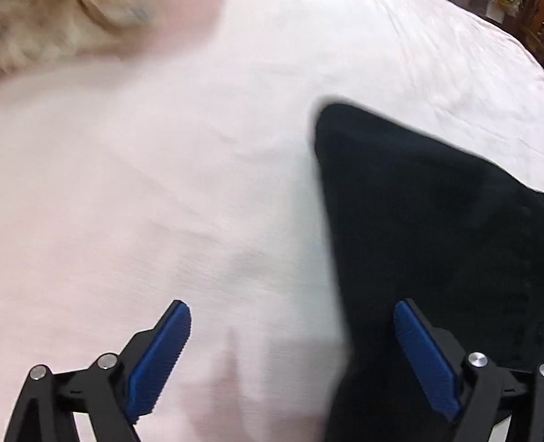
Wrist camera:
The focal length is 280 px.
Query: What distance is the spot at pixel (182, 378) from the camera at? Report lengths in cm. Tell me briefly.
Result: 13.5 cm, roughly.
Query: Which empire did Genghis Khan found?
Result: the Mongol Empire
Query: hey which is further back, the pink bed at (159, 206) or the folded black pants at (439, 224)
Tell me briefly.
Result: The more distant is the pink bed.
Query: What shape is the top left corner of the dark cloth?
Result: rounded
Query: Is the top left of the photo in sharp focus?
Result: No, that area looks blurry.
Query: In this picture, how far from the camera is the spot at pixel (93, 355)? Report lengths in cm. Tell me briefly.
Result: About 12.9 cm.
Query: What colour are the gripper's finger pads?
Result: blue
